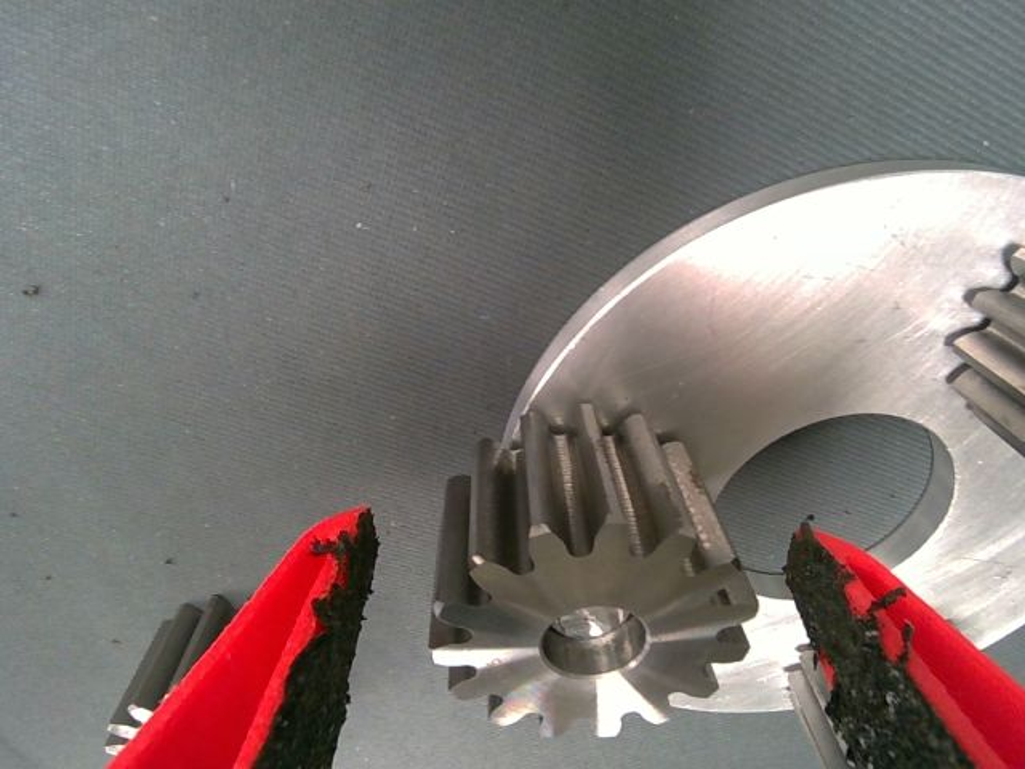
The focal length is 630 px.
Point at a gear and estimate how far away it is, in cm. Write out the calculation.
Pixel: (593, 591)
Endpoints: (439, 558), (750, 586)
Size in pixels = √((750 − 439)² + (586 − 558)²) = 312 px
Physical size ≈ 4.6 cm
Distance = focal length × physical size ÷ size in pixels = 630 × 4.6 ÷ 312 = 9.3 cm
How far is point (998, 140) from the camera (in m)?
0.102
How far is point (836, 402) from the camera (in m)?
0.116
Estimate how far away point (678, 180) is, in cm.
10.2
